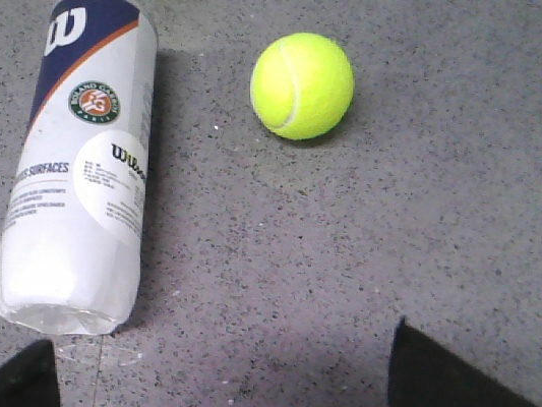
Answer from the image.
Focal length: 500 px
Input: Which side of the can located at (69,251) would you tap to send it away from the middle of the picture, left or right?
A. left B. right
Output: B.
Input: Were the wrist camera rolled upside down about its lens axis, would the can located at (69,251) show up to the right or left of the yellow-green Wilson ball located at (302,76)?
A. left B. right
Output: B.
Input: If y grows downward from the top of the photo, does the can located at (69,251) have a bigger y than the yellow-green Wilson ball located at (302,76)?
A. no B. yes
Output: B.
